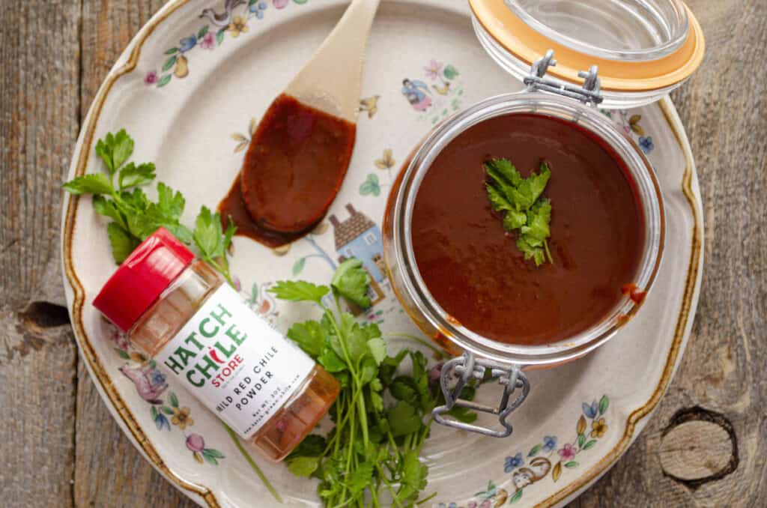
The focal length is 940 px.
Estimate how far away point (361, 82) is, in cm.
41.4
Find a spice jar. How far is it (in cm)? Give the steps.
Pixel: (216, 345)
Edges: (123, 262), (312, 428)
Apparent size = √((312 − 123)² + (428 − 262)²) = 252 px
Actual size ≈ 10.0 cm
Depth = focal length × actual size ÷ apparent size = 940 × 10.0 ÷ 252 = 37.3 cm
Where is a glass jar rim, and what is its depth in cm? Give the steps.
Pixel: (534, 108)
Edges: (470, 350), (584, 106)
Apparent size = √((584 − 470)² + (350 − 106)²) = 269 px
Actual size ≈ 10.4 cm
Depth = focal length × actual size ÷ apparent size = 940 × 10.4 ÷ 269 = 36.3 cm
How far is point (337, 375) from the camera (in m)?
0.396
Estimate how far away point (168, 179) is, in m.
0.412
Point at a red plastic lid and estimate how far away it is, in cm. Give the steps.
Pixel: (142, 279)
Edges: (106, 317), (178, 240)
Apparent size = √((178 − 106)² + (317 − 240)²) = 105 px
Actual size ≈ 4.0 cm
Depth = focal length × actual size ÷ apparent size = 940 × 4.0 ÷ 105 = 35.8 cm
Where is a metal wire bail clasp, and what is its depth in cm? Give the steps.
Pixel: (479, 373)
Edges: (442, 391), (529, 392)
Apparent size = √((529 − 442)² + (392 − 391)²) = 87 px
Actual size ≈ 3.3 cm
Depth = focal length × actual size ÷ apparent size = 940 × 3.3 ÷ 87 = 35.7 cm
